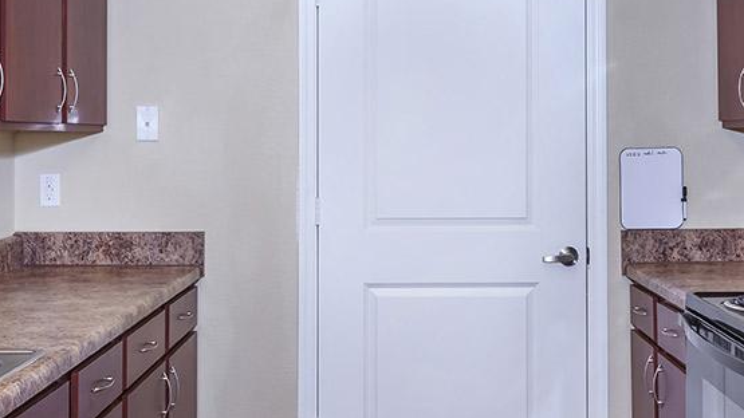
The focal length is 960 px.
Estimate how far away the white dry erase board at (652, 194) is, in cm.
323.8
